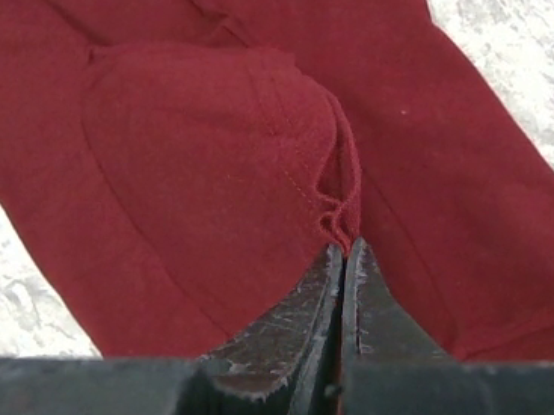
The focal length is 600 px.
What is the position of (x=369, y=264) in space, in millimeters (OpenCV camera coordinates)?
(20, 12, 128)

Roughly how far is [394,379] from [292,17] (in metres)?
0.31

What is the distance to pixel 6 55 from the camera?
33.7 cm

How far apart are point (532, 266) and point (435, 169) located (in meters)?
0.07

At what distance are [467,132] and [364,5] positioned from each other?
0.09m

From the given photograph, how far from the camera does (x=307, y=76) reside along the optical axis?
1.051 feet

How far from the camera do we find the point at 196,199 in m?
0.31

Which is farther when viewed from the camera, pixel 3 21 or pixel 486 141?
pixel 3 21

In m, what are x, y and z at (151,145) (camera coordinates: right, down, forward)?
(-0.063, -0.032, 0.313)

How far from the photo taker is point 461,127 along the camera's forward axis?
314mm

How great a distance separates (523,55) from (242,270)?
198 millimetres

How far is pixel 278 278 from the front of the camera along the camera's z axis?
0.30 m

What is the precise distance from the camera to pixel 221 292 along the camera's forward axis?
0.32 m

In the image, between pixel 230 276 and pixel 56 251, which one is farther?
pixel 56 251

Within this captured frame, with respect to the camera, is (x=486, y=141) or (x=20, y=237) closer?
(x=486, y=141)

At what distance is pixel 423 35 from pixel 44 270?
238mm

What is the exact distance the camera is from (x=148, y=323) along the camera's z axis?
327 millimetres

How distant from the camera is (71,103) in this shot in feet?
1.09

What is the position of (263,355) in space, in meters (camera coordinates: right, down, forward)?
(-0.002, 0.020, 0.082)

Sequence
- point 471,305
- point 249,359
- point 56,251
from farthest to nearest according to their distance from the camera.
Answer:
point 56,251 → point 471,305 → point 249,359

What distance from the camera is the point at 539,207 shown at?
1.008ft

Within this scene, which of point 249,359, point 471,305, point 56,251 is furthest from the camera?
point 56,251

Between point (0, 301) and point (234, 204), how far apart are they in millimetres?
142
